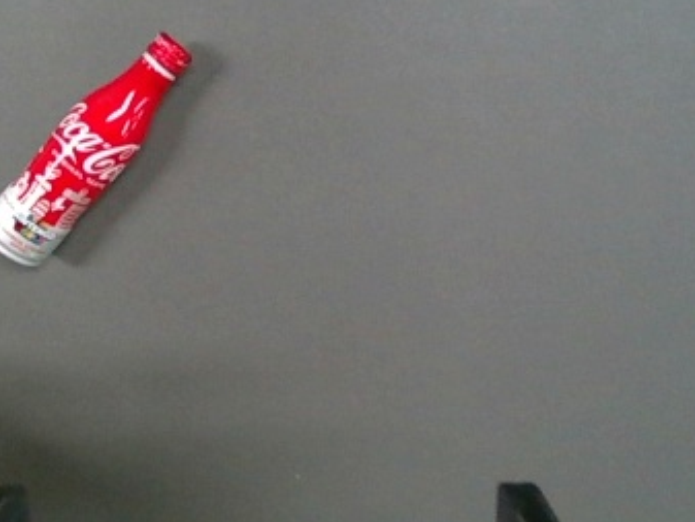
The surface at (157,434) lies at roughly 60.2 centimetres from the camera.
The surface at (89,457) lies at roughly 60.6 centimetres from the camera.
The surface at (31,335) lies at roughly 58.8 centimetres from the camera.
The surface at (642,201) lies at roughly 57.2 centimetres from the camera.
